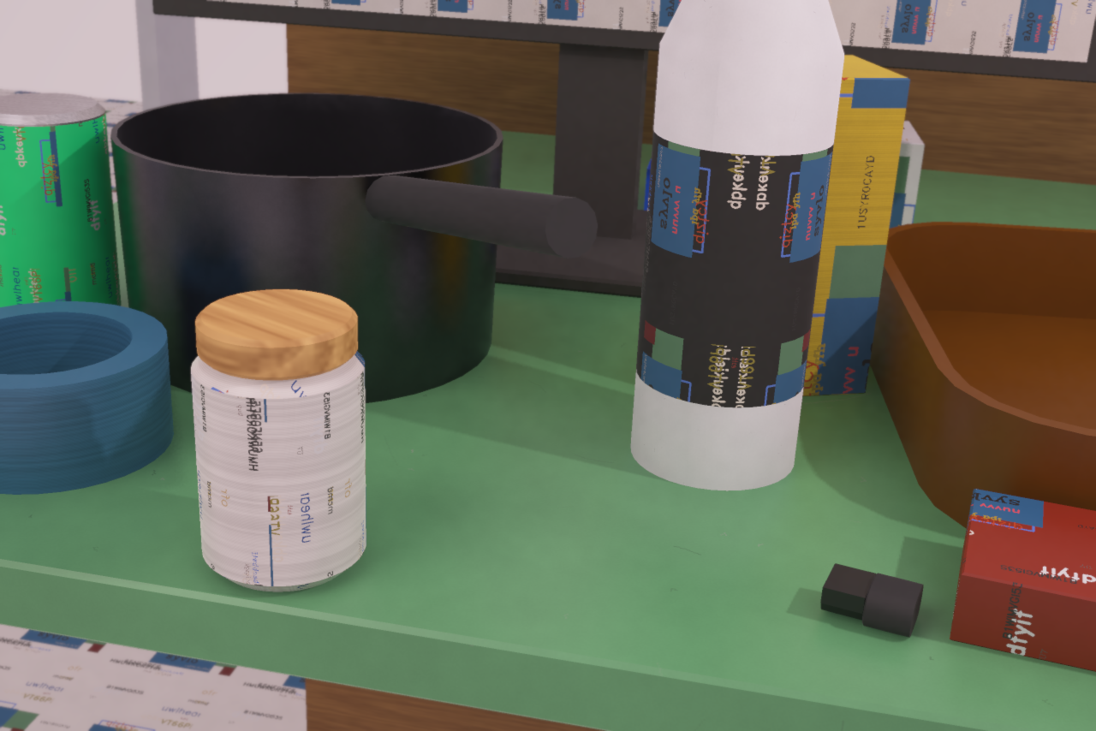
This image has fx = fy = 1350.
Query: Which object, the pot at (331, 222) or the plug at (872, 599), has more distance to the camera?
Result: pot
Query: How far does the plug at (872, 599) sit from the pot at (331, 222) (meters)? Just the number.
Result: 0.296
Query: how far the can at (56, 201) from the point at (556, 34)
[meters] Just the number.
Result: 0.332
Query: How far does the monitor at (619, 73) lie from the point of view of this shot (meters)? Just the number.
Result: 0.872
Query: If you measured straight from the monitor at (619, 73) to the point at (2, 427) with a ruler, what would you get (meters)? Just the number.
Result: 0.469
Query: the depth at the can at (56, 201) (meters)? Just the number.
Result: 0.693
